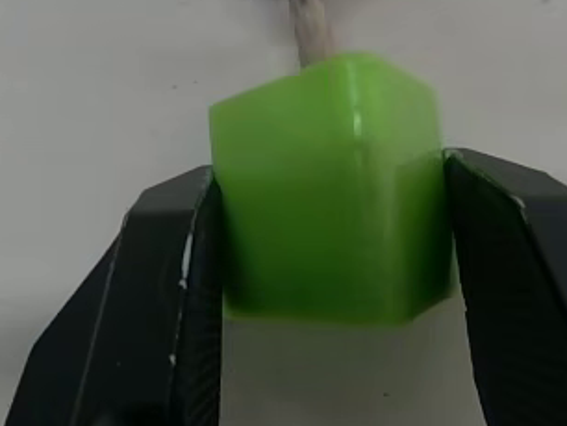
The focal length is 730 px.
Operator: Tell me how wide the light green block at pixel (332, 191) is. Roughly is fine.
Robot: 3 cm
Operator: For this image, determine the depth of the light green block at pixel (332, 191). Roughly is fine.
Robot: 8 cm
